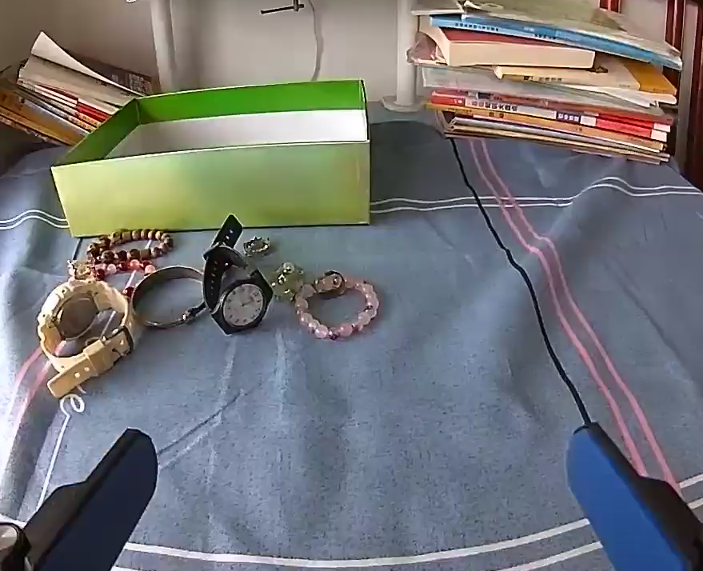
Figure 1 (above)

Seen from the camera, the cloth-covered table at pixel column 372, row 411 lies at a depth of 252 millimetres.
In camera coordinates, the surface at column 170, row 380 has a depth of 272 millimetres.
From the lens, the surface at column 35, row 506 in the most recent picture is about 197 millimetres away.
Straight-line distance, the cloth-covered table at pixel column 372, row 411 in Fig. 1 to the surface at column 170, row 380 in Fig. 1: 120 millimetres.
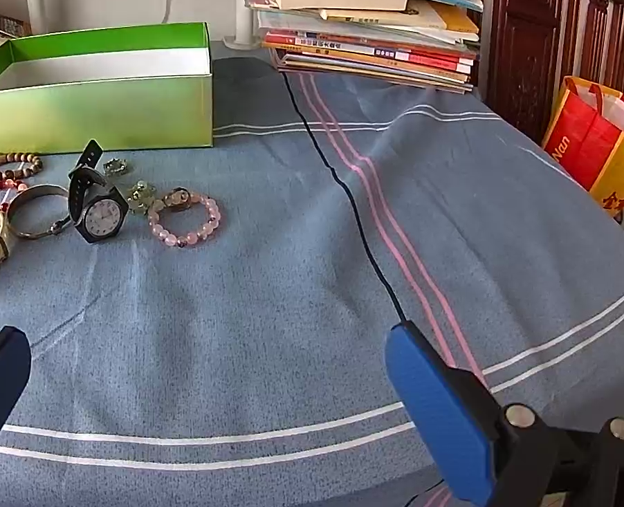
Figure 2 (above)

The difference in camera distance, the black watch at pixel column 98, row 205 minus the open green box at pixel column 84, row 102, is -56 millimetres.
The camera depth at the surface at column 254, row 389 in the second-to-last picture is 267 millimetres.
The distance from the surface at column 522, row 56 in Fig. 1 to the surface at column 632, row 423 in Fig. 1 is 394 millimetres.
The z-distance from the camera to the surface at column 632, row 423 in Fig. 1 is 233 millimetres.
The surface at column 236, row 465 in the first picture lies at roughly 226 millimetres from the camera.
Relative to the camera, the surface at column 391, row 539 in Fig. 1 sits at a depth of 194 millimetres.
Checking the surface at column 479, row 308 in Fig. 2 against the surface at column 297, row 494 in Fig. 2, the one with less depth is the surface at column 297, row 494 in Fig. 2.
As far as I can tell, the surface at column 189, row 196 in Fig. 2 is 321 millimetres from the camera.
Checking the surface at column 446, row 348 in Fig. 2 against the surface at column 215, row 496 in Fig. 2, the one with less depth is the surface at column 215, row 496 in Fig. 2.
